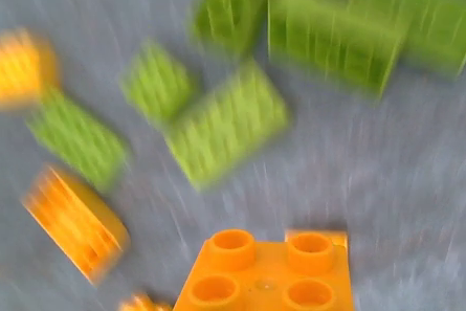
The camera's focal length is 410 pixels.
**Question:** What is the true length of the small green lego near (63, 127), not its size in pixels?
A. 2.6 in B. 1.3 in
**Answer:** A

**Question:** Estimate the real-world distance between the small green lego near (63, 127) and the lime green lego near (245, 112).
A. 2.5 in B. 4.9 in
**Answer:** B

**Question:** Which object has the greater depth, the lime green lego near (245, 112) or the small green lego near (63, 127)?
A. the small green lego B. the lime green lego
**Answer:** A

